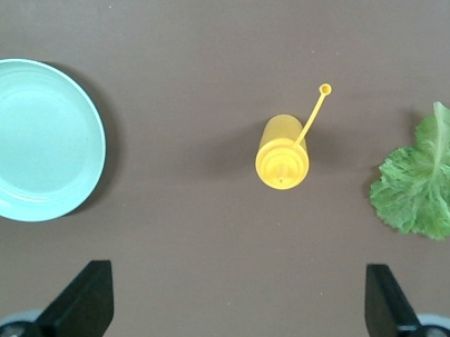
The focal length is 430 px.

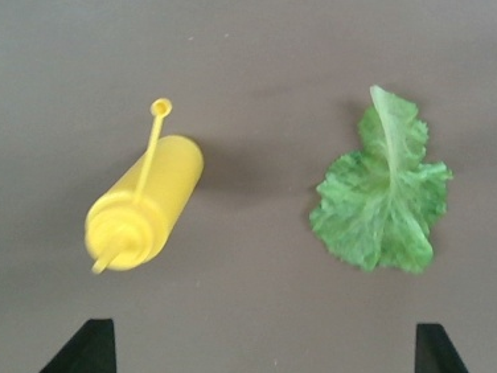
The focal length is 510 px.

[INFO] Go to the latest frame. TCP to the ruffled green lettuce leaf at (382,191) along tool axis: 260 mm
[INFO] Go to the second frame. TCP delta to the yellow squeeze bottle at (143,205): left: 80 mm; up: 11 mm; forward: 133 mm
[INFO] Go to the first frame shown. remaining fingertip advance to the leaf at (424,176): 339 mm
